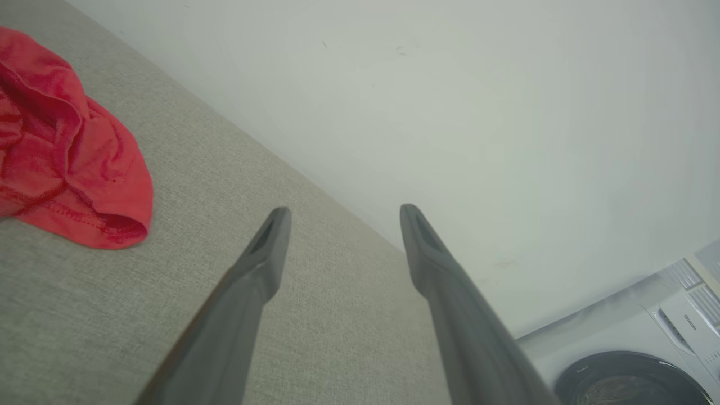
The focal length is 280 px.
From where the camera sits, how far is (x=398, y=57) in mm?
528

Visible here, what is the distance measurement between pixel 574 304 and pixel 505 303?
311 mm

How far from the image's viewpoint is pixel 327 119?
1.892 feet

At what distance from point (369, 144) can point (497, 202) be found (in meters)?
0.399

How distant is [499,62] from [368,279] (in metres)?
0.500

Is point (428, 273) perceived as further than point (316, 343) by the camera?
No

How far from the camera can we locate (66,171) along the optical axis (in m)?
0.157

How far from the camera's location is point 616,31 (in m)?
0.531

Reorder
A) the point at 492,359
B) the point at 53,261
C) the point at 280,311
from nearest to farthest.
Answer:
the point at 492,359 < the point at 53,261 < the point at 280,311

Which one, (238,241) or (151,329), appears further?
(238,241)

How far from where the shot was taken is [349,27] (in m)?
0.492

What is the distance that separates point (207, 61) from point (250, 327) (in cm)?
56.6

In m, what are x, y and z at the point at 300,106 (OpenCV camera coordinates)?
(-0.116, -0.178, 0.557)

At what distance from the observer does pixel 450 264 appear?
76 mm

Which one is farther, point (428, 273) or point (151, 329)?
point (151, 329)

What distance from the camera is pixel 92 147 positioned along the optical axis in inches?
7.12

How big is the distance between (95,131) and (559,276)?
1220mm

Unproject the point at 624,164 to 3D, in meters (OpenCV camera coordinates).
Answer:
(0.713, -0.079, 0.710)

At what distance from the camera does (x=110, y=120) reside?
20.1cm

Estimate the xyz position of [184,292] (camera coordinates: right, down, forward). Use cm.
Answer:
(-12.1, 6.9, 19.1)

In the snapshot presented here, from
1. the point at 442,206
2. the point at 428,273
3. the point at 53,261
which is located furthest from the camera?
the point at 442,206

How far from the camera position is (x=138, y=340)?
15.6 centimetres

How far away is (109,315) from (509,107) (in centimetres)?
70.5
